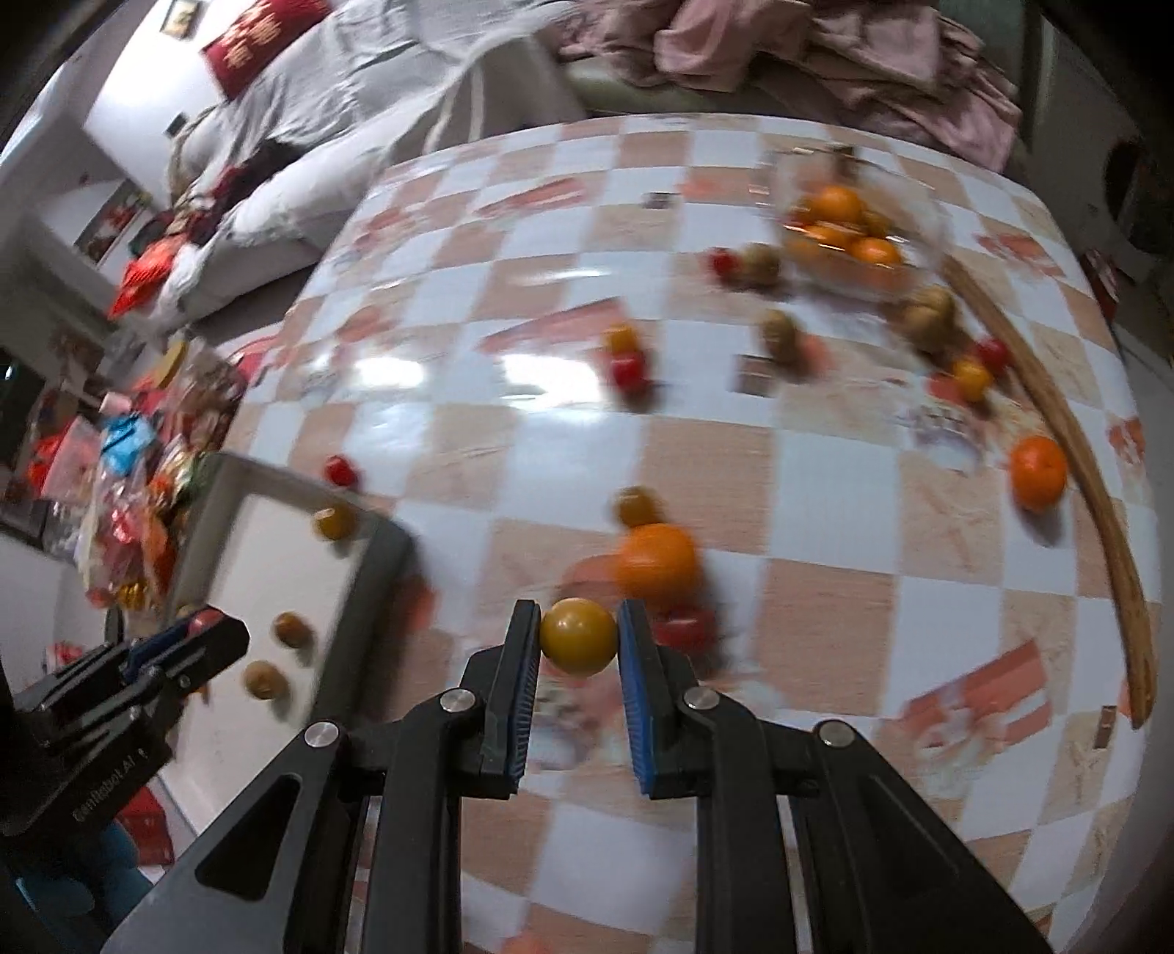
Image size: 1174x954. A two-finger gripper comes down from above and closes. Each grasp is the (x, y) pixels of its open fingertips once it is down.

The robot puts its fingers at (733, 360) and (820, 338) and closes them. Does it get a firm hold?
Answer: Yes

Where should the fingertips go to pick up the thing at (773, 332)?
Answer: [[737, 337], [816, 354]]

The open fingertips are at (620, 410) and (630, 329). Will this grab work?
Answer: Yes

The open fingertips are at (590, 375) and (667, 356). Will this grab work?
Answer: Yes

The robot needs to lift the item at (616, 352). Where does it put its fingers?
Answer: [[589, 372], [666, 362]]

